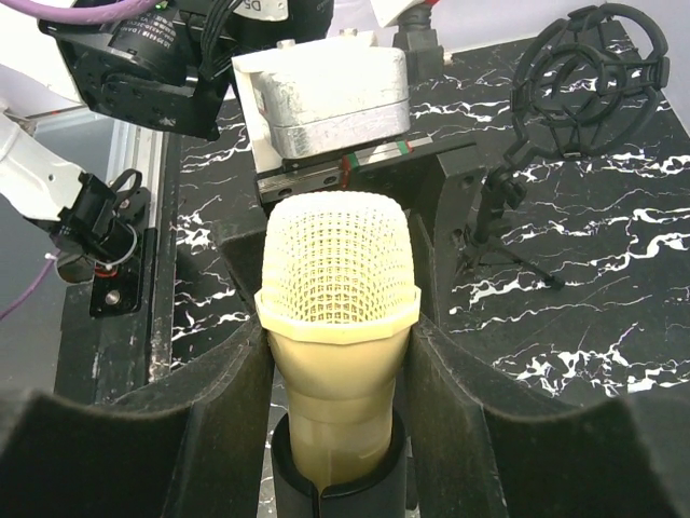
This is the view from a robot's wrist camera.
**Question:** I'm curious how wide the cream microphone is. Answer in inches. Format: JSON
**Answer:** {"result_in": 1.6}

